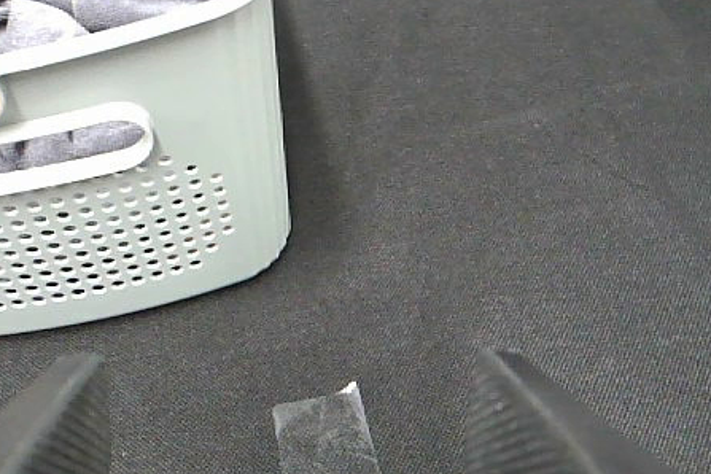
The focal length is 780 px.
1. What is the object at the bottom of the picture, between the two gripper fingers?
It looks like a strip of clear, shiny tape or plastic with a small white bit at one corner.
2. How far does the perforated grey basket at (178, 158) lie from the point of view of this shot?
349 mm
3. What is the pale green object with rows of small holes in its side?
It is a plastic basket with a white rim.
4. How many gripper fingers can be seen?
Two
